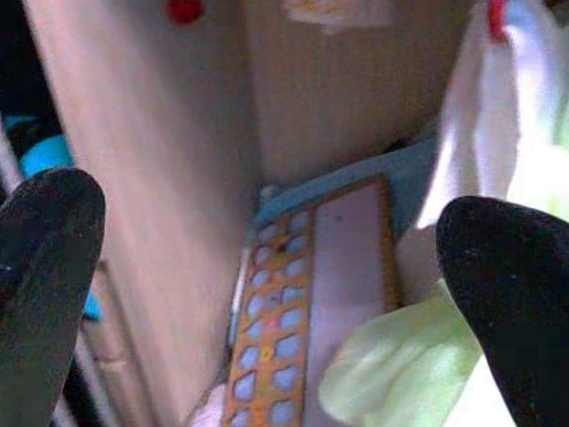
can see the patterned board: True
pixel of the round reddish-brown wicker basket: Not in frame
